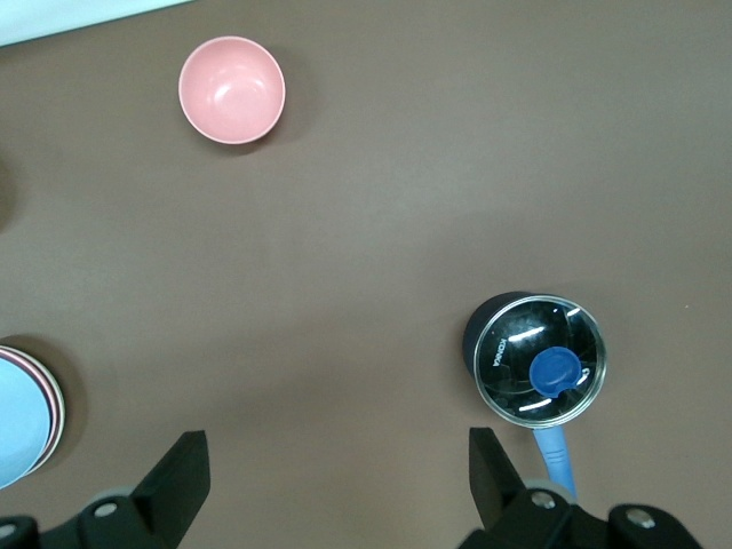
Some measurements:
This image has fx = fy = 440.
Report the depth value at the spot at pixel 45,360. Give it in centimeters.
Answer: 64 cm.
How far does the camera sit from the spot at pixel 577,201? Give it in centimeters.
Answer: 63 cm from the camera.
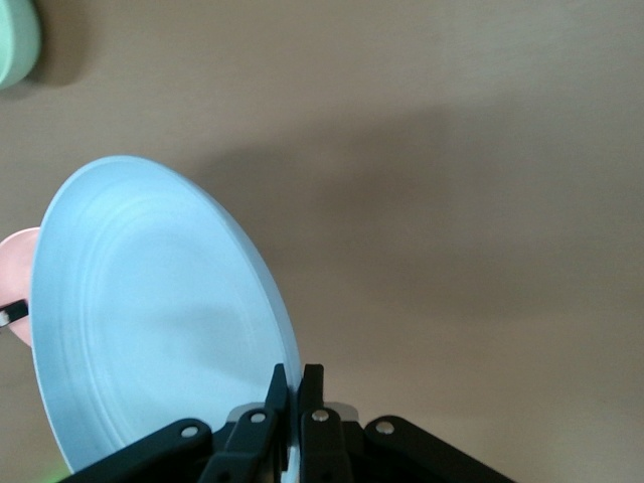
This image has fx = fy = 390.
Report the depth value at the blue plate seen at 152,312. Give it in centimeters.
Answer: 21 cm.
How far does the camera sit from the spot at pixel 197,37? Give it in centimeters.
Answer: 35 cm from the camera.
